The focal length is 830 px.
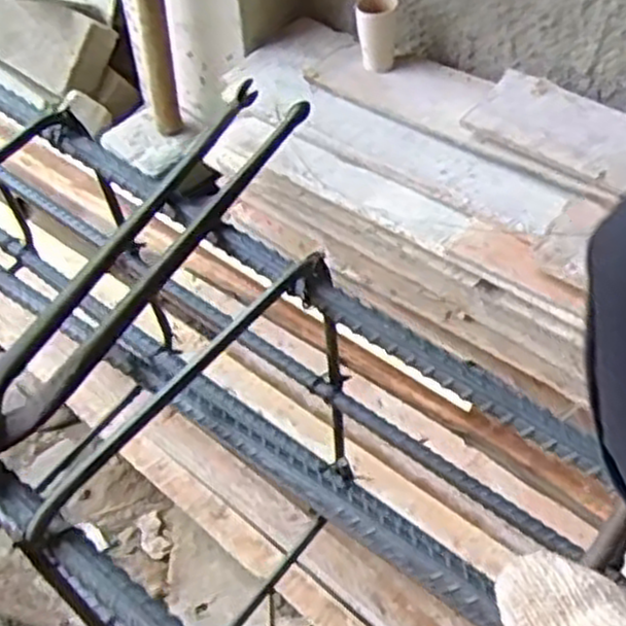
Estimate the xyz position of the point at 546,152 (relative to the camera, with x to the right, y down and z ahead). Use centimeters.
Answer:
(37.1, -25.5, 132.3)

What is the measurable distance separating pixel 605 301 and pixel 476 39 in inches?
55.62

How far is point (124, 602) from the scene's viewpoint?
0.28 meters

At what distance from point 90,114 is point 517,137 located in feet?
3.47

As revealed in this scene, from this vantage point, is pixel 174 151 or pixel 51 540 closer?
pixel 51 540

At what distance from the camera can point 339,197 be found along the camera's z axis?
1.43m

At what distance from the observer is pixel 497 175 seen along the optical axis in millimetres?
1369

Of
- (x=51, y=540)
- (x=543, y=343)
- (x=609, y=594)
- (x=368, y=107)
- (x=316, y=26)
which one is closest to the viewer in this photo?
(x=609, y=594)

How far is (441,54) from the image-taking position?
158.2cm

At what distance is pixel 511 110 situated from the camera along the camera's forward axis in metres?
1.39

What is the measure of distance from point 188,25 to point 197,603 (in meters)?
1.17

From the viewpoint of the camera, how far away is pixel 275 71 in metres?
1.63

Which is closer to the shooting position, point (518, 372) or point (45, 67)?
point (518, 372)

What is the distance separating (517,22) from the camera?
1434 millimetres

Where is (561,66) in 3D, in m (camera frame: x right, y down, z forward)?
(0.425, -0.422, 1.425)

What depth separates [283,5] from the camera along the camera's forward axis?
5.430 feet

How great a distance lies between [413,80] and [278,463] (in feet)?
4.30

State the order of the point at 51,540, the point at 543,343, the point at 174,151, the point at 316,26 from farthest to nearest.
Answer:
the point at 174,151 > the point at 316,26 > the point at 543,343 > the point at 51,540

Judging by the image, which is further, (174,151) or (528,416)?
(174,151)

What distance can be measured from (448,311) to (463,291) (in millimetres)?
51

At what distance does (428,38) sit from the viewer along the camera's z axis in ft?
5.16

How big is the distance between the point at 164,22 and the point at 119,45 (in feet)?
1.59

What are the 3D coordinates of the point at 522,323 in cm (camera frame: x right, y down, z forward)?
(34.3, 1.8, 135.8)
